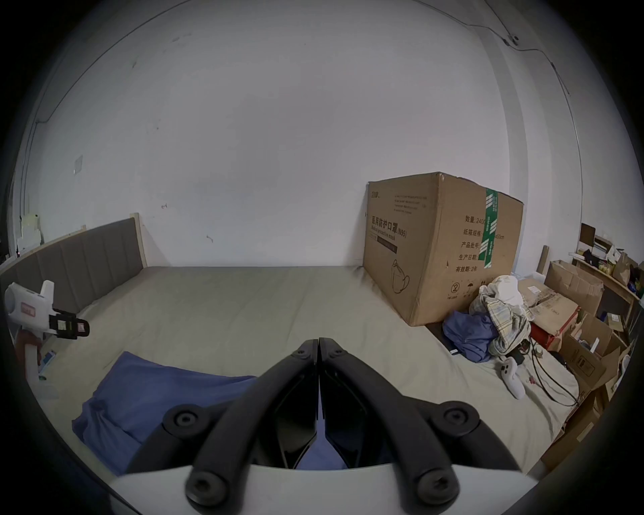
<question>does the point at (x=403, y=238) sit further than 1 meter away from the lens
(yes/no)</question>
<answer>no</answer>
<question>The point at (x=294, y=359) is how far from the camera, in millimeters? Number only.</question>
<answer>82</answer>
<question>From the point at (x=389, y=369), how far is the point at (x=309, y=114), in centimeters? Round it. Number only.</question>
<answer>118</answer>
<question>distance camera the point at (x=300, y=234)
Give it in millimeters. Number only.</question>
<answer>1068</answer>
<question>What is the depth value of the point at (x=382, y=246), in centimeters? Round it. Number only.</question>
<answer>85</answer>
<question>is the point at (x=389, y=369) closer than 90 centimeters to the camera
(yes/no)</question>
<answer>yes</answer>
